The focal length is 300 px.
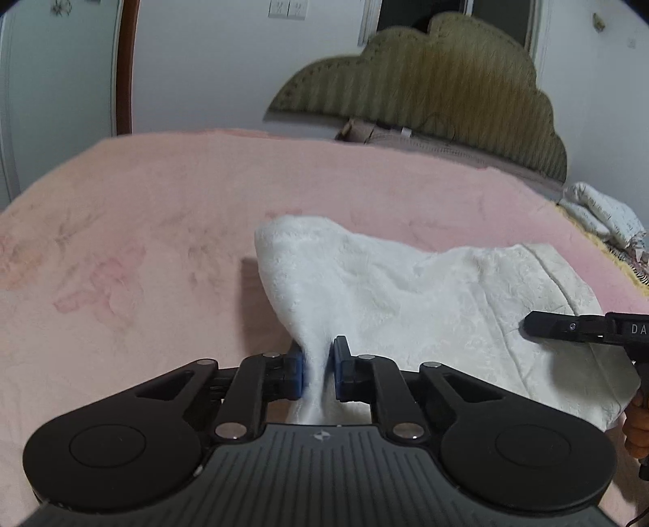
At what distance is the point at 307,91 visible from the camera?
1.23 metres

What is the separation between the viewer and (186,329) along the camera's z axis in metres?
0.19

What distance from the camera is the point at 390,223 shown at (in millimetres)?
380

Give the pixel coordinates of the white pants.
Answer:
(426, 308)

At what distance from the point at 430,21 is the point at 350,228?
4.808 ft

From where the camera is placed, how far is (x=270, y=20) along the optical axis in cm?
102.3

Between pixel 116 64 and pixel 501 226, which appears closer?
pixel 501 226

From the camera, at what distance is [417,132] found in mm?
1388

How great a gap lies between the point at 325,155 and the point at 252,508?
1.979 feet

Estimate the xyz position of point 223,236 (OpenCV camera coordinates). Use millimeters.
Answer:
(-98, -35, 290)

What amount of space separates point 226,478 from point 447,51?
170.4cm

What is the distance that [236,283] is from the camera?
0.784 feet

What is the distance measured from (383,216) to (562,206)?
91.7 cm

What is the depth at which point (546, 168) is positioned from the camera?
1.57 meters

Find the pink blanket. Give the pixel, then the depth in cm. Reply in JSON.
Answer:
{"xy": [142, 243], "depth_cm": 25.4}

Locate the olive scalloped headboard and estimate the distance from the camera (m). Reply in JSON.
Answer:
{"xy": [446, 81], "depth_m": 1.231}

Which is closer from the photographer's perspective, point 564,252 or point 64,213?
point 64,213

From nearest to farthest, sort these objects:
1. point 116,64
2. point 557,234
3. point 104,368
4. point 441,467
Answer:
point 441,467 → point 104,368 → point 557,234 → point 116,64

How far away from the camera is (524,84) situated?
48.63 inches

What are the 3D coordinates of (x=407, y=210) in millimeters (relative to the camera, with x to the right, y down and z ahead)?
(124, -89, 426)
